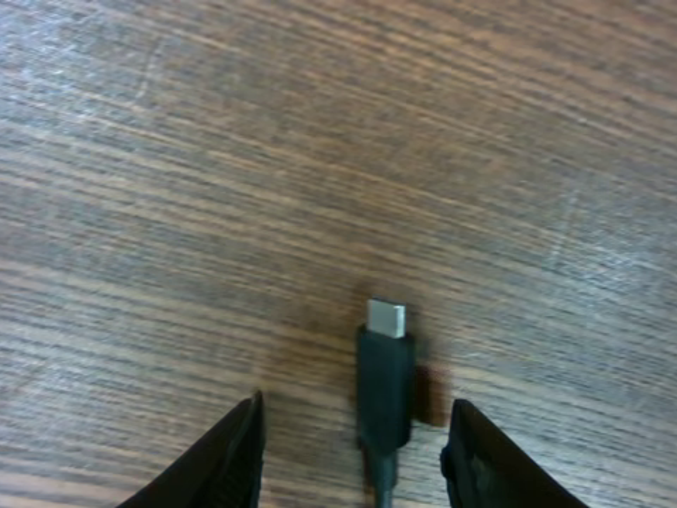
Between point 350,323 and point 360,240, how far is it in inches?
0.7

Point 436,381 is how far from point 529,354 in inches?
0.8

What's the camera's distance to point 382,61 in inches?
3.2

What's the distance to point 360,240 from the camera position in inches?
3.5

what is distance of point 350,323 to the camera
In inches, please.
3.7

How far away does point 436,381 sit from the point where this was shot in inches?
3.8

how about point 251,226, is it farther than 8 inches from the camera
no

